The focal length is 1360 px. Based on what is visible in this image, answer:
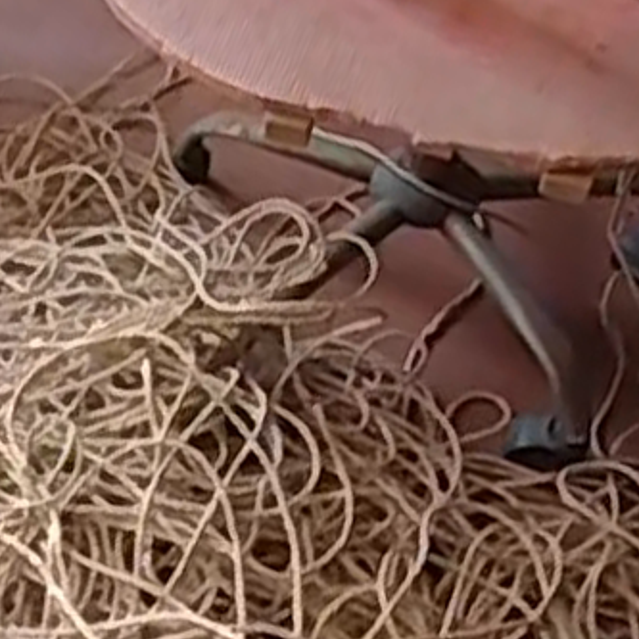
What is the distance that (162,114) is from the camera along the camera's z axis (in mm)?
1294

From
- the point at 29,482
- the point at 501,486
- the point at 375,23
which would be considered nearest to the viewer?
the point at 375,23

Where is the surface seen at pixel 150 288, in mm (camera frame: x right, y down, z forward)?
(-133, -24, 1068)

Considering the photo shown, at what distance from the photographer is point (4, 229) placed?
45.10 inches

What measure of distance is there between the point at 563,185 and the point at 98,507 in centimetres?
36.4

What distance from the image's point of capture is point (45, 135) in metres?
1.276

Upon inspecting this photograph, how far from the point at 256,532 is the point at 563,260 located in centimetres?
41.9

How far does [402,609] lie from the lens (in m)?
0.910

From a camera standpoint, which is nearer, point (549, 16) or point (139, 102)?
point (549, 16)

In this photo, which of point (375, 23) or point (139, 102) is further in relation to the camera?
point (139, 102)

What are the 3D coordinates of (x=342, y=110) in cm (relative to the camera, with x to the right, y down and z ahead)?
(1.3, -12.1, 78.8)

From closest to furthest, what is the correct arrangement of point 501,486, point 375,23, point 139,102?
point 375,23, point 501,486, point 139,102

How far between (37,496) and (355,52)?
0.359 metres

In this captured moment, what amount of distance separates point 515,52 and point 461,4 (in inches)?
2.27

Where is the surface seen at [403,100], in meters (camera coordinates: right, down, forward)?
(0.048, -0.125, 0.782)

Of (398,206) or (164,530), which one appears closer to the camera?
(164,530)

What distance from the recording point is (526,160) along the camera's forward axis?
0.796 metres

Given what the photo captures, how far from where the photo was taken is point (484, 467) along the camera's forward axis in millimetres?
1094

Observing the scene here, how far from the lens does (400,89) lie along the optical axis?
2.581ft

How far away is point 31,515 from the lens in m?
0.868

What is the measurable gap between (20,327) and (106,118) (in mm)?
352

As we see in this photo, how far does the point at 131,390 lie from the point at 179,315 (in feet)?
0.236

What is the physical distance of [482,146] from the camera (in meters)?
0.783
